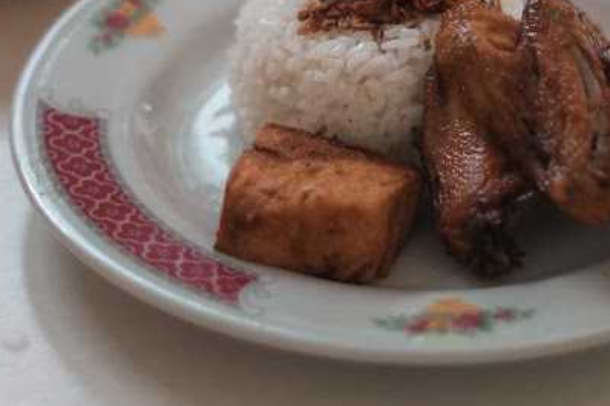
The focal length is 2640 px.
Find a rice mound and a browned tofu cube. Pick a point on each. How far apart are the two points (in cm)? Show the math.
Rice mound: at (341, 62), depth ≈ 78.6 cm
Browned tofu cube: at (318, 207), depth ≈ 71.9 cm
Offset in the image plane ≈ 3.7 cm
Depth offset = 78.6 − 71.9 = 6.7 cm
Total distance = √(offset in the image plane² + depth offset²) = √(3.7² + 6.7²) = 7.7 cm
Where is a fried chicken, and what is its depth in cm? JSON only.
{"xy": [538, 124], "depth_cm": 72.2}
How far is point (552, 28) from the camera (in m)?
0.734
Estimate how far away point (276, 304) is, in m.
0.702
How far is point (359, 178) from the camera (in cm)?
73.2
